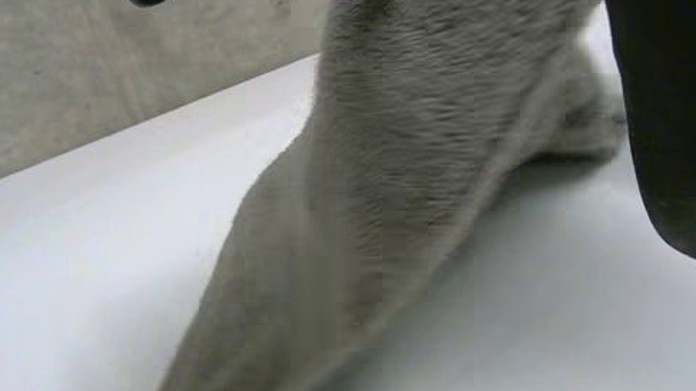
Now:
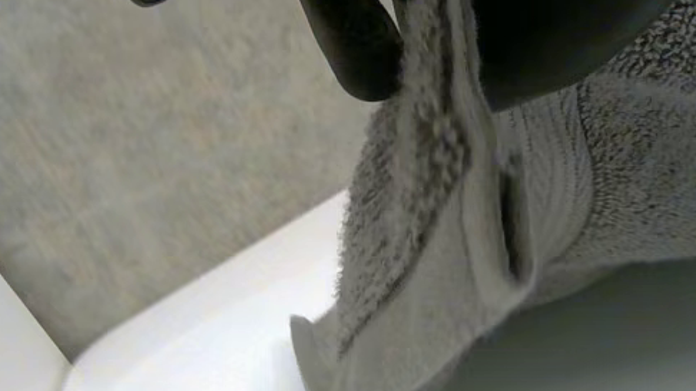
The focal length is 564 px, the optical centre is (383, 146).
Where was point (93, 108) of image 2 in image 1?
out of view
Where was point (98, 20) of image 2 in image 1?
out of view
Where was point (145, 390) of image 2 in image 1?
out of view
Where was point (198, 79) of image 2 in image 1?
out of view
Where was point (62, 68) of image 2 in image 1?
out of view
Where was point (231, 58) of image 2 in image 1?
out of view
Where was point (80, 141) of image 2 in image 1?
out of view
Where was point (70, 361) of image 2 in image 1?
out of view
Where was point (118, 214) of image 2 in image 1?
out of view
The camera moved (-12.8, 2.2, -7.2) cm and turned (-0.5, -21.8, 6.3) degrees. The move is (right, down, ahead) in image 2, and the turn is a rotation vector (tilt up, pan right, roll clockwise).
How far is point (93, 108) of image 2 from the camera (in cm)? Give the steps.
Same point in image 1: out of view, so can't triangulate
Depth by eye ~ 62.5 cm
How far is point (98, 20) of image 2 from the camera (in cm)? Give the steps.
Same point in image 1: out of view, so can't triangulate
Depth by eye ~ 61.4 cm
